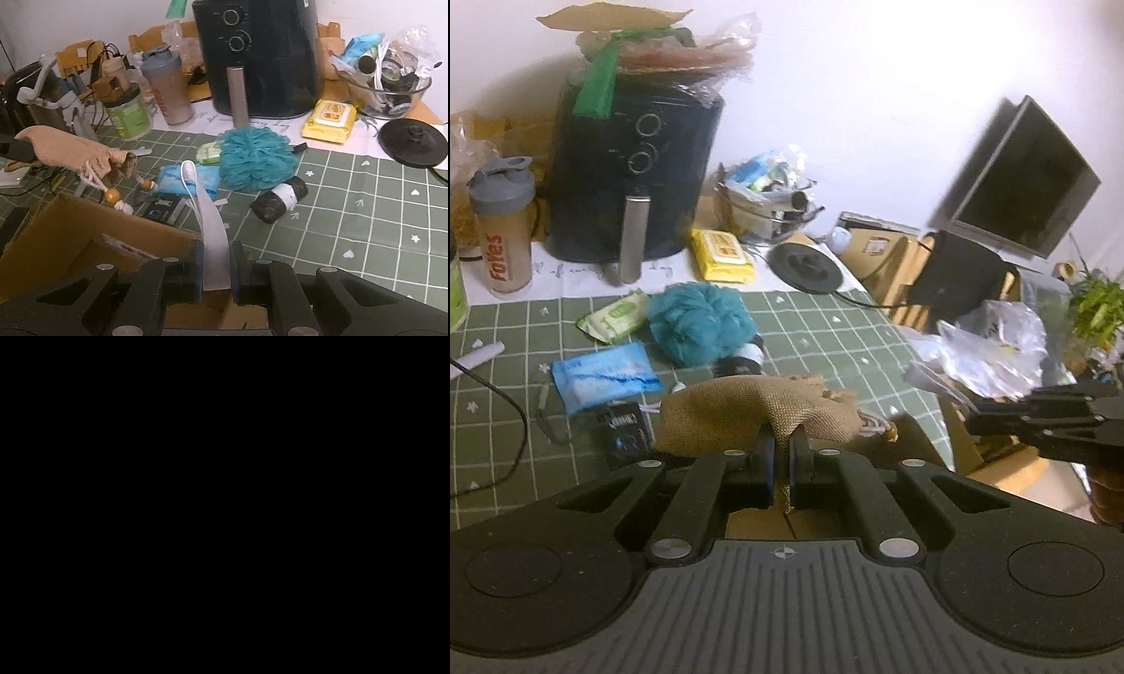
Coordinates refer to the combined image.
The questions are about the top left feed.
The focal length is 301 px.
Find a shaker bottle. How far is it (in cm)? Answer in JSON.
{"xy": [168, 86], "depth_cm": 63.6}
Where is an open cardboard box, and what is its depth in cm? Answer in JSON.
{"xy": [68, 242], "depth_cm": 35.4}
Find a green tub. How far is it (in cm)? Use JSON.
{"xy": [128, 109], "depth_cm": 67.0}
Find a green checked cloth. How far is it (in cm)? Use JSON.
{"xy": [380, 210], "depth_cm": 41.3}
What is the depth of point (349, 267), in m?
0.360
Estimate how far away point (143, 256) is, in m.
0.317
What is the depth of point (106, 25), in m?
1.181
